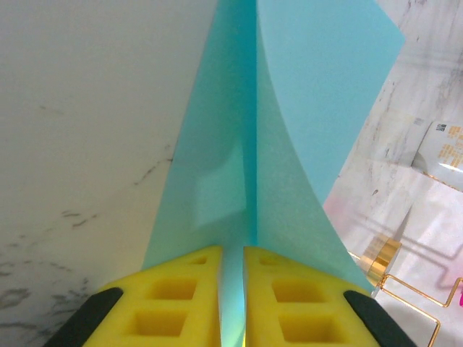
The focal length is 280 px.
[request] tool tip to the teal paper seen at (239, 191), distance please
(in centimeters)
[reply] That's about 2.5 cm.
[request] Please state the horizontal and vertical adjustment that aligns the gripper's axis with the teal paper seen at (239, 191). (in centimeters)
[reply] The gripper should go 0.2 cm right and 2.4 cm up.
